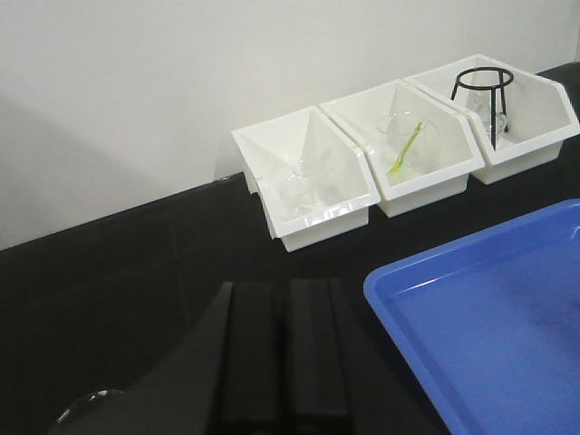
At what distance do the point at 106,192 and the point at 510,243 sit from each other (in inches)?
25.41

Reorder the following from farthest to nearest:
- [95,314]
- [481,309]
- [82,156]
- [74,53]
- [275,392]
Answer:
[82,156] > [74,53] > [95,314] > [481,309] > [275,392]

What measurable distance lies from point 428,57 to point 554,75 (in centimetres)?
28.9

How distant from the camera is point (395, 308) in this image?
1.749 ft

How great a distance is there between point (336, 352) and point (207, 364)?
25 millimetres

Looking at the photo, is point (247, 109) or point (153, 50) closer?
point (153, 50)

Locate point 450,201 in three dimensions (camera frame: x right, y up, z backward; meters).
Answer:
(0.252, -0.002, -0.666)

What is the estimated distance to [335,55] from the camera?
0.793m

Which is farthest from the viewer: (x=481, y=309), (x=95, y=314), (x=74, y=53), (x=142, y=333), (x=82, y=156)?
(x=82, y=156)

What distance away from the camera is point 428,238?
2.015 ft

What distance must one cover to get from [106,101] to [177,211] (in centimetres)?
21.5

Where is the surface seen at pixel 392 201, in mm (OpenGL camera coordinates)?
(160, -2, -640)

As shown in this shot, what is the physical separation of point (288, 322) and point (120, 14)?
682 mm

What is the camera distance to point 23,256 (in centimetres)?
77.4

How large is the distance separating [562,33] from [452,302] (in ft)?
2.322

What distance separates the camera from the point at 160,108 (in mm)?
749

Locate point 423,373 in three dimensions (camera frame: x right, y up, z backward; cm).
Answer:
(13.6, -16.5, -42.9)

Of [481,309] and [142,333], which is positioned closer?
[481,309]

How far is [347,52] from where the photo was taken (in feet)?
2.608

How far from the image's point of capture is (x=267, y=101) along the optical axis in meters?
0.799

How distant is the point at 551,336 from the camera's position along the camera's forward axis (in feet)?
1.528

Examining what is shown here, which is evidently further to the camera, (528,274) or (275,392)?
(528,274)

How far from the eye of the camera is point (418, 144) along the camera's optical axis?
2.381 feet
